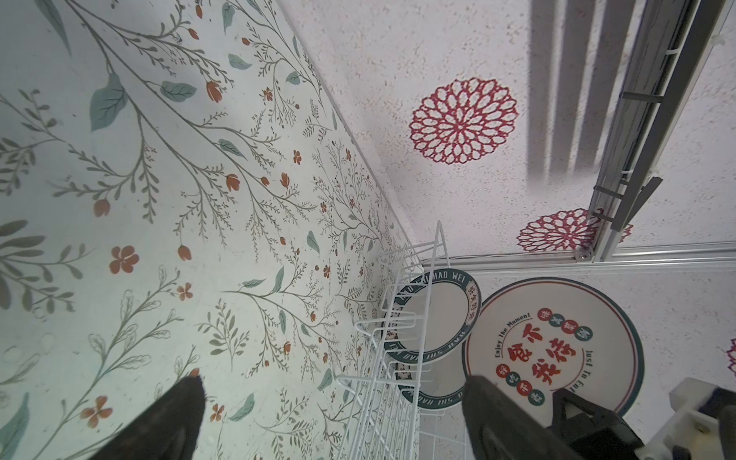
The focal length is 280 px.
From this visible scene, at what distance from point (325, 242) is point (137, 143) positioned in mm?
233

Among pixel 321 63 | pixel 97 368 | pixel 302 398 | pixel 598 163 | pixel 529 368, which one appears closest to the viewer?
pixel 97 368

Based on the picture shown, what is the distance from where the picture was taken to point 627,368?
1.073 ft

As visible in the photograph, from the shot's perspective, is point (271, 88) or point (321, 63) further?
point (321, 63)

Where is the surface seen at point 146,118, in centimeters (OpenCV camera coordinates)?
(-15.3, -7.2, 17.7)

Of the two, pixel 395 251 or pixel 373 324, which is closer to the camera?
pixel 373 324

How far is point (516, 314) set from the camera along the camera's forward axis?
419mm

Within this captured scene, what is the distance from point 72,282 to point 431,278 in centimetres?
37.3

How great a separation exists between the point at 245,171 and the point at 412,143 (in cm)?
37.6

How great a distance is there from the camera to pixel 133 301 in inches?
6.23

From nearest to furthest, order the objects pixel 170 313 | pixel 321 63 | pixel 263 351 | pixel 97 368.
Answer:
pixel 97 368, pixel 170 313, pixel 263 351, pixel 321 63

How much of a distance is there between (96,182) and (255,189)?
0.126 m

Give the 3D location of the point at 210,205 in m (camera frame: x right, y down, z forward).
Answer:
(-0.130, -0.019, 0.217)

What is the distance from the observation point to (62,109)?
5.35 inches

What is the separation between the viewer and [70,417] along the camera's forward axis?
12.7 cm

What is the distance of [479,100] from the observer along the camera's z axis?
1.552ft

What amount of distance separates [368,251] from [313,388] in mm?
236

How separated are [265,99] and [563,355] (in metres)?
0.447

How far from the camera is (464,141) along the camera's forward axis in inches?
21.28

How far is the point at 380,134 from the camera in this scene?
1.782 ft

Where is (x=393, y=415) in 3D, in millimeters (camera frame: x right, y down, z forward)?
(44, 318, 519)

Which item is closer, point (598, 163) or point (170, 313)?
point (170, 313)

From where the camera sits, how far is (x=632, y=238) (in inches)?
27.89
